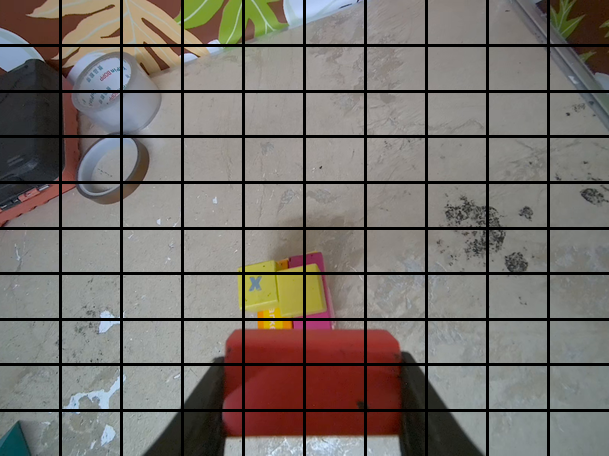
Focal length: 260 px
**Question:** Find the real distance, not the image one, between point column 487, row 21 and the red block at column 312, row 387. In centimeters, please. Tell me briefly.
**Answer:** It comes to 43.7 centimeters.

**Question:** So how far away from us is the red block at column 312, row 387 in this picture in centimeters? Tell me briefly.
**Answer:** It's about 8.0 centimeters away.

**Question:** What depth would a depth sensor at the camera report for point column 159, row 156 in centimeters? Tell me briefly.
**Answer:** Point column 159, row 156 sits about 33.7 centimeters away.

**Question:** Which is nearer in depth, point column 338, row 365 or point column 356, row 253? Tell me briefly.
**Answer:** The closer one is point column 338, row 365.

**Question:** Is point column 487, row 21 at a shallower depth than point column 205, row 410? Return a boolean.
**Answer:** False

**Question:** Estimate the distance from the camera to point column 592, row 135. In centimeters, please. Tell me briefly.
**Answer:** Roughly 25.2 centimeters.

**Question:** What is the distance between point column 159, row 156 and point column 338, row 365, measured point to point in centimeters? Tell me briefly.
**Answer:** About 35.0 centimeters.

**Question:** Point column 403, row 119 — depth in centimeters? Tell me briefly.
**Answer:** About 29.3 centimeters from the camera.

